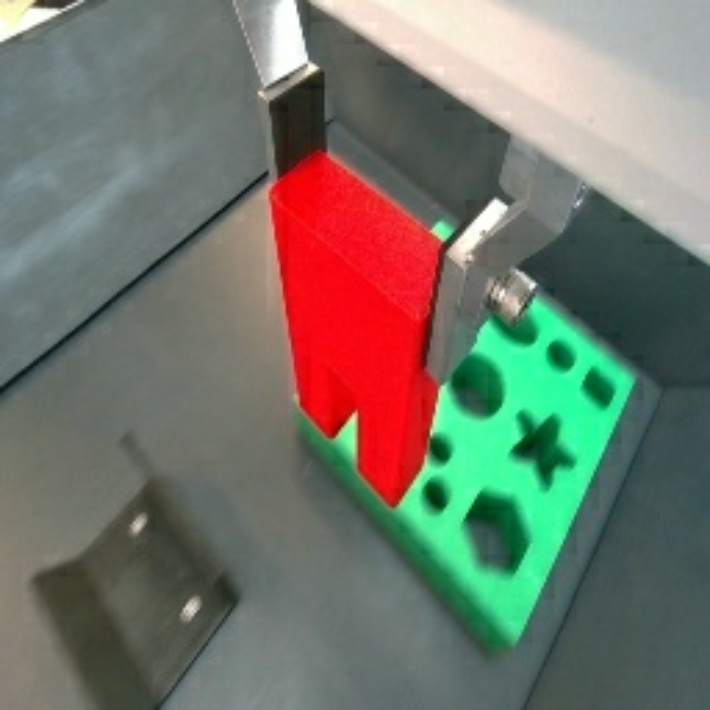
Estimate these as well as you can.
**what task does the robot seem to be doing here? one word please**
insertion

**What's the depth of the spot at pixel (331, 356) in this frame? [mm] Number only.**
167

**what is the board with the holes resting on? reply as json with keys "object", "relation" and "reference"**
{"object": "green board with holes", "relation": "on", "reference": "grey surface"}

**Let me know the depth of the large green board @ (533, 442). [mm] Number only.**
412

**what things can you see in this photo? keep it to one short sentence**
a red block held in a metal gripper, a green board with shaped holes, and a dark metal bracket on a grey surface.

